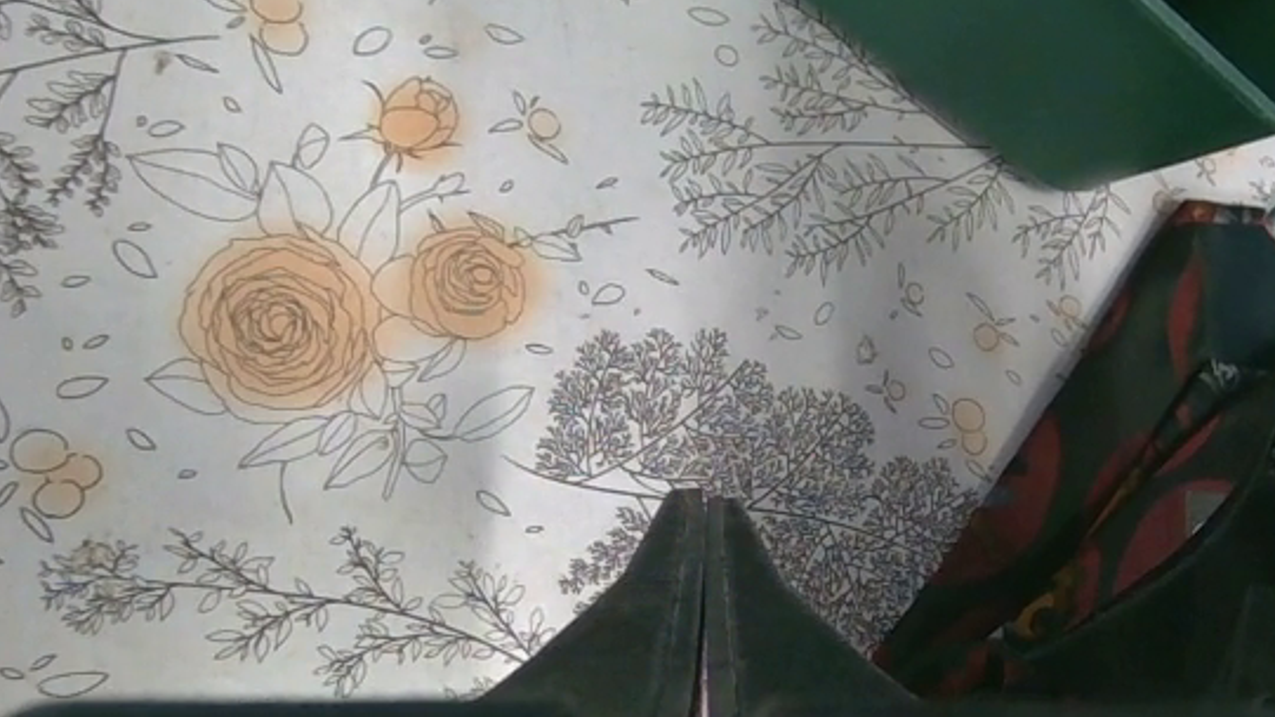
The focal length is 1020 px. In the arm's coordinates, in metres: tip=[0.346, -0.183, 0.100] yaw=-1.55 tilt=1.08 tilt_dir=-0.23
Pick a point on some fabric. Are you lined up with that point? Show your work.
Fabric: at (342, 222)
Where the gripper would land if lowered vertically: (545, 525)
Offset right in the picture ≈ -0.049 m
Offset up in the picture ≈ 0.066 m
Picture right, in the arm's axes = (cos(yaw), sin(yaw)) = (cos(-1.55), sin(-1.55)) = (0.021, -1.000)
Picture up, in the arm's axes = (-sin(yaw), cos(yaw)) = (1.000, 0.021)
Move = offset right * picture right + offset up * picture up = -0.049 * (0.021, -1.000) + 0.066 * (1.000, 0.021) = (0.065, 0.050) m
Goal = tip + move = (0.346, -0.183) + (0.065, 0.050) = (0.411, -0.133) m
Length of the move = sqrt(0.065^2 + 0.050^2) = 0.082 m
Lined up (within 0.02 m)? 0.082 >= 0.02, so no
